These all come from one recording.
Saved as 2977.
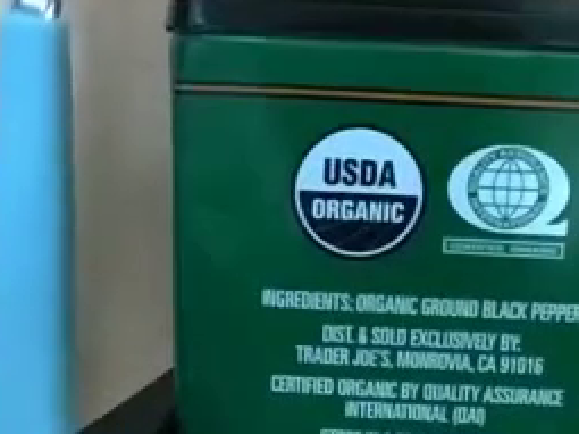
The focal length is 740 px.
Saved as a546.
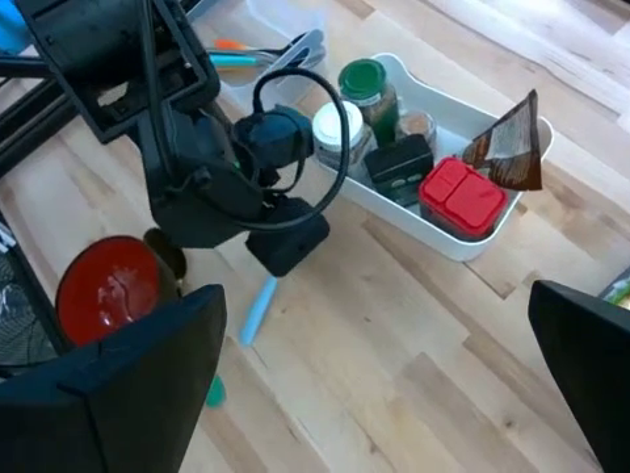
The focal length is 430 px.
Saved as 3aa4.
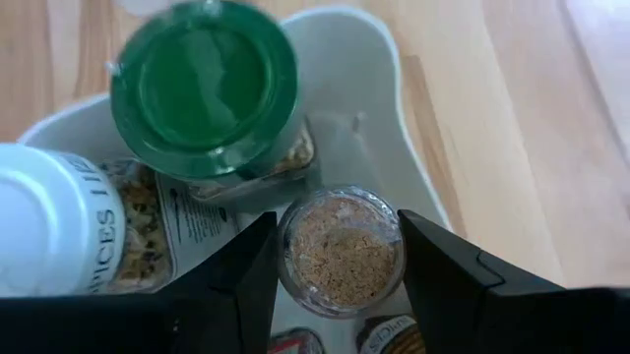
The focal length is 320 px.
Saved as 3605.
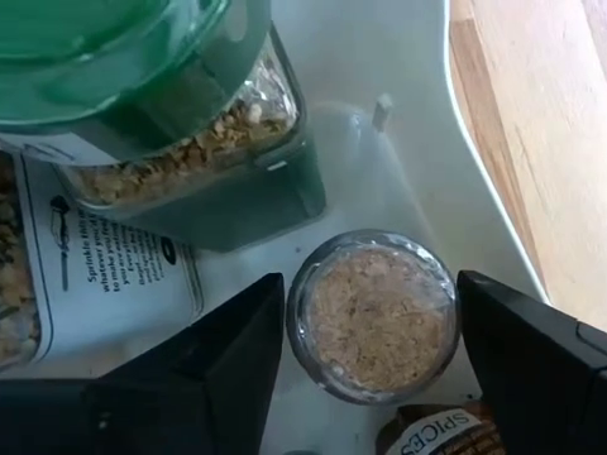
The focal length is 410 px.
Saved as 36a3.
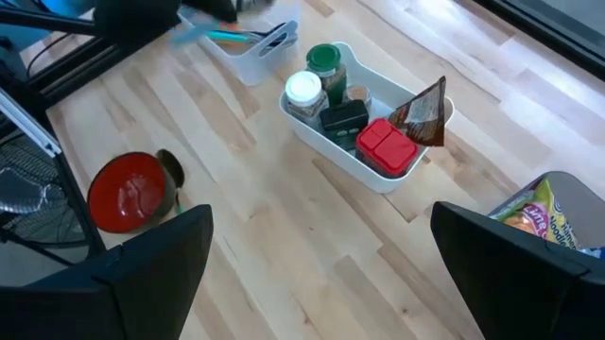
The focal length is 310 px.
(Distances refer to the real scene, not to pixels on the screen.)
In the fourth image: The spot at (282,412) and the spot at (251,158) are 10.1cm apart.
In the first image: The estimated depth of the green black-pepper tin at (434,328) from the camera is 7.6cm.
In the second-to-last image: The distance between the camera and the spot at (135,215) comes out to 7.9cm.
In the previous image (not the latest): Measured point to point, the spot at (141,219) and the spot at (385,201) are 8.9cm apart.
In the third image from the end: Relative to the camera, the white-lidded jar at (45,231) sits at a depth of 6.5cm.
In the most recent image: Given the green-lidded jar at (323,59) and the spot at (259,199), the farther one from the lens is the spot at (259,199).
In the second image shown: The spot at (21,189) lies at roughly 59.4cm from the camera.
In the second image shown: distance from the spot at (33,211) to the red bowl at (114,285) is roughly 21.4cm
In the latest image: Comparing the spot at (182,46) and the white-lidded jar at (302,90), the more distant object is the spot at (182,46).
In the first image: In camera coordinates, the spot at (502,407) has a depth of 7.7cm.
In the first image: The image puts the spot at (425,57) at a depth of 7.3cm.
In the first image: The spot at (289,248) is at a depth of 7.6cm.
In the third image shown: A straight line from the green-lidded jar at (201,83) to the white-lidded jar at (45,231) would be 4.4cm long.
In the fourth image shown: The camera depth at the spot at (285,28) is 16.0cm.
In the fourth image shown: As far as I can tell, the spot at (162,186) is 7.1cm from the camera.
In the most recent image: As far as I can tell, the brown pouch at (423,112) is 37.5cm from the camera.
